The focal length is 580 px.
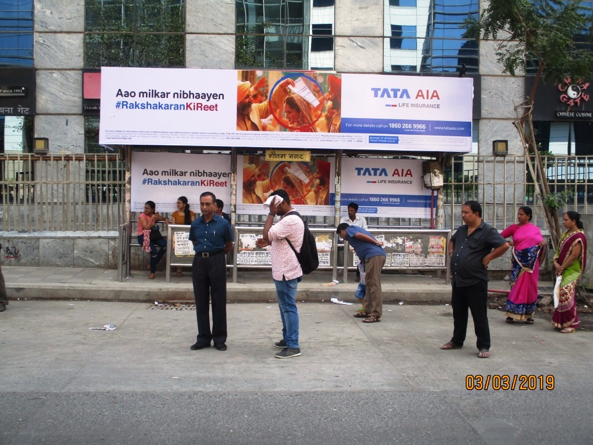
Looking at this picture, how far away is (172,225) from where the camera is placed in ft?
33.4

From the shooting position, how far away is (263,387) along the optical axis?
17.4 feet

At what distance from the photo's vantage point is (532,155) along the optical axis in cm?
1214

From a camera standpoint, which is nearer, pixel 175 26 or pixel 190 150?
pixel 190 150

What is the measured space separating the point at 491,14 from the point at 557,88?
18.3 ft

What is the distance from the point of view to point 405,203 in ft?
37.6

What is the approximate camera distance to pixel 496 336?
7.50 meters

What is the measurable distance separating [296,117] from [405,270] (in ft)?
12.6

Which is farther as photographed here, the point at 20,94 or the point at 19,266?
the point at 20,94

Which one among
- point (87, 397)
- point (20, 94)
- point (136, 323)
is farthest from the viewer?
point (20, 94)

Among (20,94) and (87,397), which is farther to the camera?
(20,94)

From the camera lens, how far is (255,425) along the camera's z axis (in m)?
4.41

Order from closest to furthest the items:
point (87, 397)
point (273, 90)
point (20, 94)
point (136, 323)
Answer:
point (87, 397)
point (136, 323)
point (273, 90)
point (20, 94)

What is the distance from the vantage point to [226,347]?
21.8 ft

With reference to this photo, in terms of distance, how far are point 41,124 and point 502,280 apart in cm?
1138

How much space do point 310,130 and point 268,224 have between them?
14.5 ft

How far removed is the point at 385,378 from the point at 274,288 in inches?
176

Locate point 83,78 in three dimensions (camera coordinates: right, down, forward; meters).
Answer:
(-5.24, -3.55, 14.27)

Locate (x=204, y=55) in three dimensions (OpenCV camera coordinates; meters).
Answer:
(-2.30, -4.17, 14.50)

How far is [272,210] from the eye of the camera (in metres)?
6.28

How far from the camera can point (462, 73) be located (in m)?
11.6

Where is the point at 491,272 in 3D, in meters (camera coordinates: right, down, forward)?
(4.00, 1.03, 11.85)

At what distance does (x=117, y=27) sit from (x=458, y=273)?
11.5 m
